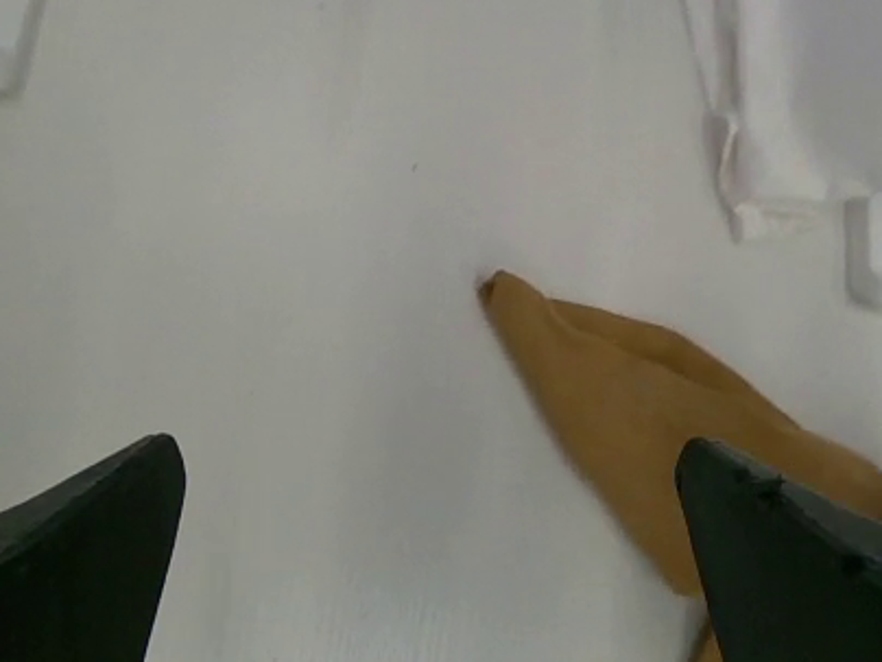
What's the straight-line gap from fingertip to the garment at 623,387 in m? Use a full sentence. Answer: The straight-line distance between the gripper tips and the garment at 623,387 is 0.31 m.
